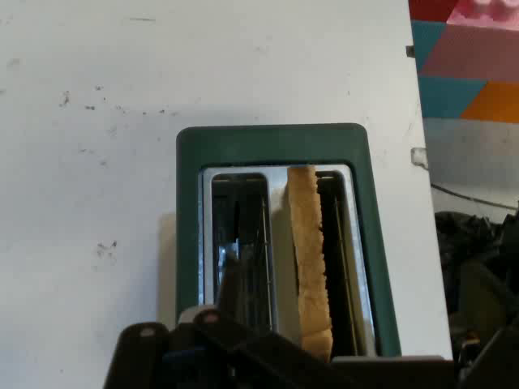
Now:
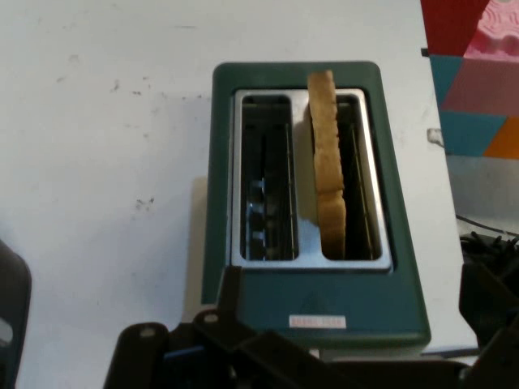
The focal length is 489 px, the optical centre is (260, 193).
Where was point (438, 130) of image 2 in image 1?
[422, 149]
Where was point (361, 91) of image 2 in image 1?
[347, 168]
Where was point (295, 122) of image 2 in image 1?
[273, 209]
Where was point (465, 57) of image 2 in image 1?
[448, 22]
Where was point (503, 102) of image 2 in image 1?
[484, 67]
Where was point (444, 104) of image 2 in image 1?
[424, 69]
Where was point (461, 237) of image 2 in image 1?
[436, 216]
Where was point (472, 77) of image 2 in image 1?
[454, 43]
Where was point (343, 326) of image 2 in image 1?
out of view
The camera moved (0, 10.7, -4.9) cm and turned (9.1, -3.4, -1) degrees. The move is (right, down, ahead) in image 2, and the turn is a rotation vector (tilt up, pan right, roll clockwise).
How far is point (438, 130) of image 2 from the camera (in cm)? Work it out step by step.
Same point in image 1: (422, 149)
Lens distortion: small
Without the rotation = (422, 149) rotated by (-9.1, 3.4, 1) degrees = (455, 230)
Disparity in y = 230 - 130 = 100 px
Pixels from centre = 230 - 193 = 37 px
Depth = (focal length * move down - pixels from centre * move ahead) / disparity = (489 * 10.7 - 37 * (-4.9)) / 100 = (5232.3 - (-181.3)) / 100 = 5413.6 / 100 = 54.1 cm
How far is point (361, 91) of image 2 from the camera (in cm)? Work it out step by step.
Same point in image 1: (347, 168)
Lens distortion: small
Without the rotation = (347, 168) rotated by (-9.1, 3.4, 1) degrees = (378, 248)
Disparity in y = 248 - 91 = 157 px
Pixels from centre = 248 - 193 = 55 px
Depth = (focal length * move down - pixels from centre * move ahead) / disparity = (489 * 10.7 - 55 * (-4.9)) / 157 = (5232.3 - (-269.5)) / 157 = 5501.8 / 157 = 35.0 cm
